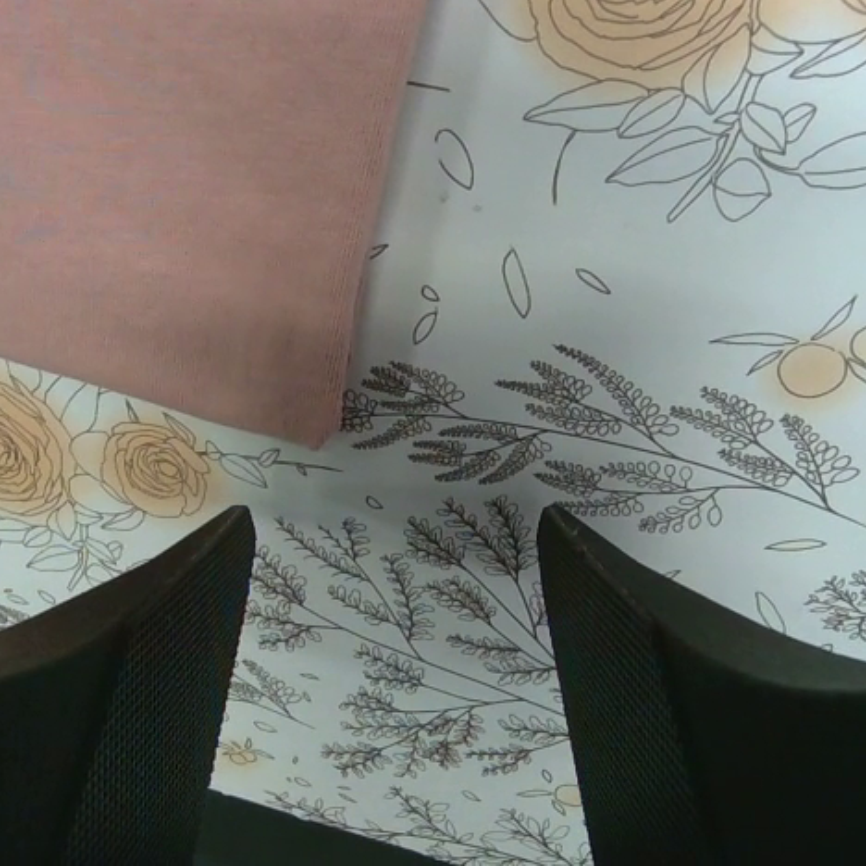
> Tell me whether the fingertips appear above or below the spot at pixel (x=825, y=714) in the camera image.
Above
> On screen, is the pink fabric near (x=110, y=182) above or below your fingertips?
Above
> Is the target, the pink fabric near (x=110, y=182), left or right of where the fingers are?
Left
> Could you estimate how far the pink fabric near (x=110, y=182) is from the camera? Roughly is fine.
13 cm
